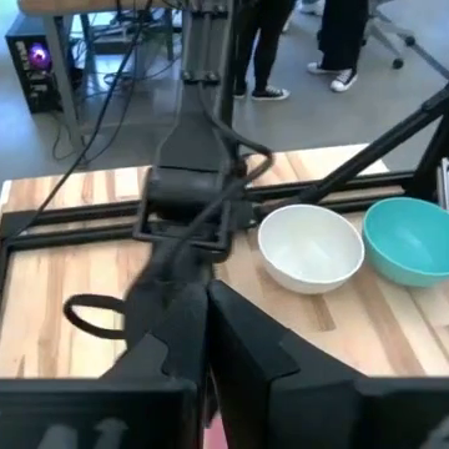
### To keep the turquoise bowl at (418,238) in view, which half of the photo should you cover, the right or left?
left

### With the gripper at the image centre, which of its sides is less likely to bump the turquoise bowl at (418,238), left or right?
left

